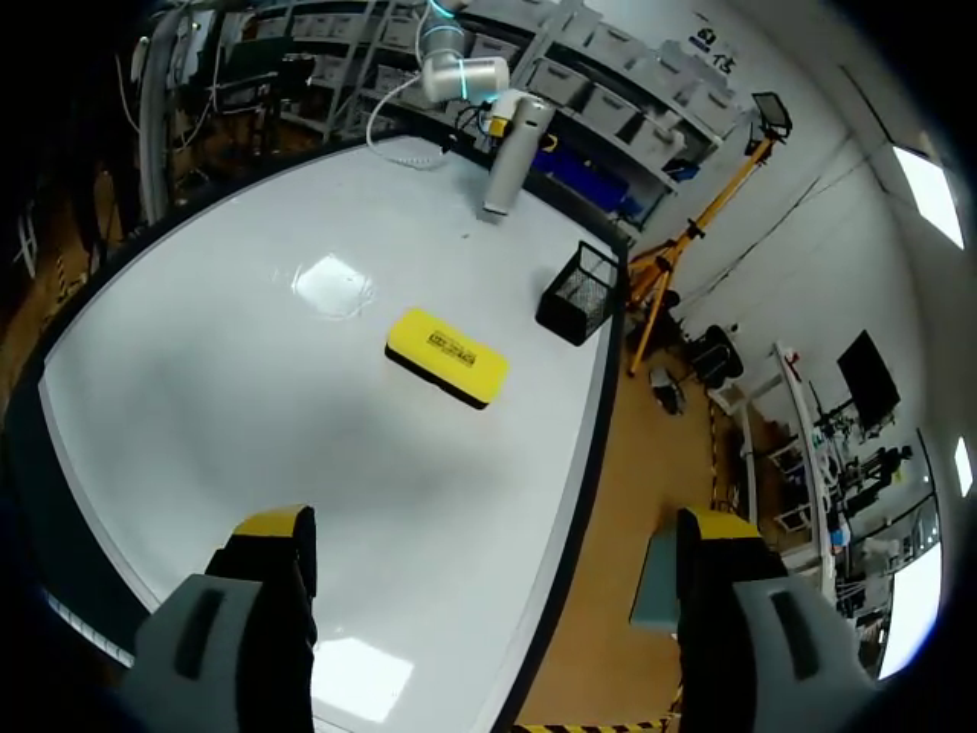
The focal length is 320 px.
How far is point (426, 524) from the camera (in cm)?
21.9
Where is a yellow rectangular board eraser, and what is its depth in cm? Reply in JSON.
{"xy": [469, 370], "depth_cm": 28.0}
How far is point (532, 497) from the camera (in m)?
0.270
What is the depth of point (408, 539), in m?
0.207
